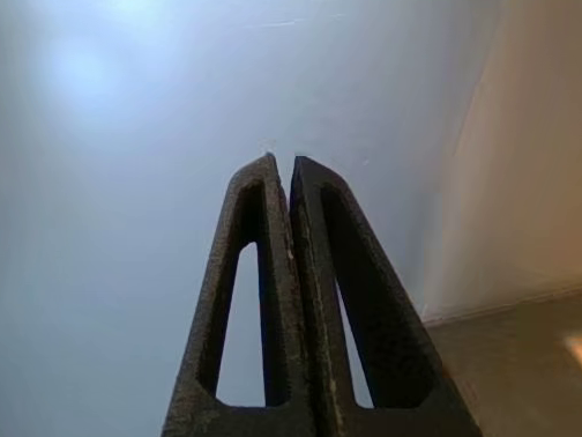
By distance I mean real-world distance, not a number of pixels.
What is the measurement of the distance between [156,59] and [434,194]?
0.34 m

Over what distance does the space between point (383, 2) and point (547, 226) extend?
21.13 inches

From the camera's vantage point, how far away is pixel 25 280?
66.1 centimetres

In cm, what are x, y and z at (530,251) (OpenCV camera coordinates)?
(32.1, 4.4, 105.2)

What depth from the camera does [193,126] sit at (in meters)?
0.61

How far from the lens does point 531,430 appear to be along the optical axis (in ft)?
3.60

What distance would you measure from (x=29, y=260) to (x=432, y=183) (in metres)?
0.40

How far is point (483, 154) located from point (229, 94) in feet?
1.27

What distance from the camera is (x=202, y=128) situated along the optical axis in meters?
0.61

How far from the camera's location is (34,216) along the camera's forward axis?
61.4 centimetres

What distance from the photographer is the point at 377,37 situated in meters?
0.61

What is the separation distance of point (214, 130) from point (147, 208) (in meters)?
0.10

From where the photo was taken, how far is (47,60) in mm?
523

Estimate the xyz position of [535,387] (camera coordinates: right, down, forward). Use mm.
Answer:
(357, 251, 1151)

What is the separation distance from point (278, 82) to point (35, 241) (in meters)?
0.25

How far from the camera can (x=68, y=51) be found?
52.4 cm

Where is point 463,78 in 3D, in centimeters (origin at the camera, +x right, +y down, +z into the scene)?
(15.0, -12.6, 68.0)

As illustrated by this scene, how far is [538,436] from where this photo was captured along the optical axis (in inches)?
43.01
